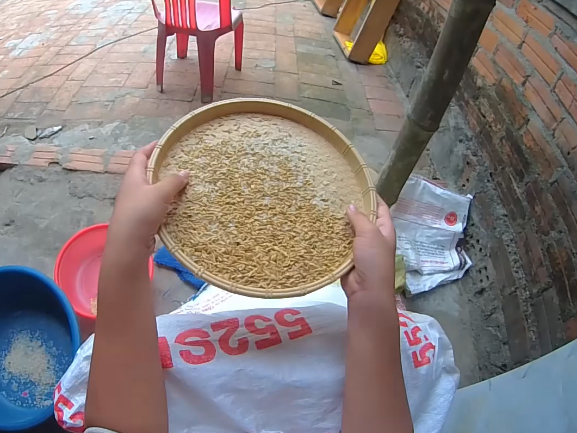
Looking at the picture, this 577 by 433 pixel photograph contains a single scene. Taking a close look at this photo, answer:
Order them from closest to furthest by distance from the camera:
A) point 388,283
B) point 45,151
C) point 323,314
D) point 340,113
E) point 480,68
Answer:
1. point 388,283
2. point 323,314
3. point 45,151
4. point 480,68
5. point 340,113

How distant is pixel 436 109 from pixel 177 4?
35.59 inches

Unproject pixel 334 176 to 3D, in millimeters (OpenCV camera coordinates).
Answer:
(60, -50, 430)

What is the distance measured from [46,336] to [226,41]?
161.4 centimetres

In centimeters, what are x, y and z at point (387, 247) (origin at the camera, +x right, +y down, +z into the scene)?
(10.5, 3.3, 34.5)

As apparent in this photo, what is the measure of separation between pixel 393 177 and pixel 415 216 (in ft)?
1.084

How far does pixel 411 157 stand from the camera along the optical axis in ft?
2.246

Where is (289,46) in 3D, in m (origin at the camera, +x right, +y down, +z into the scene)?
(0.034, -0.905, 1.644)

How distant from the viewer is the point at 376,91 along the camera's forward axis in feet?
5.070

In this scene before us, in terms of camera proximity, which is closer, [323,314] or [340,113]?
[323,314]

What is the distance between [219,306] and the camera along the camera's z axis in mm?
771

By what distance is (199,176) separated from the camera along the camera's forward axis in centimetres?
38.2

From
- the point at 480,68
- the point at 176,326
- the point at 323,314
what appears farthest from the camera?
the point at 480,68

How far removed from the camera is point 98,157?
3.077 ft

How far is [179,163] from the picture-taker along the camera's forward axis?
1.268 feet

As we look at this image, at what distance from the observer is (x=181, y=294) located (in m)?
0.835

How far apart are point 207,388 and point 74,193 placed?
0.831m

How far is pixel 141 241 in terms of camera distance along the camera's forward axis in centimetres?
29.1

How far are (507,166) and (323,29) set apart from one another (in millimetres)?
1535

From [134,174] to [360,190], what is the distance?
0.277 meters

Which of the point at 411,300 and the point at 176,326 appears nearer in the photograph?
the point at 176,326

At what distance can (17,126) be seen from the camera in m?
1.045

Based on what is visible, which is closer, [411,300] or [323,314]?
[323,314]
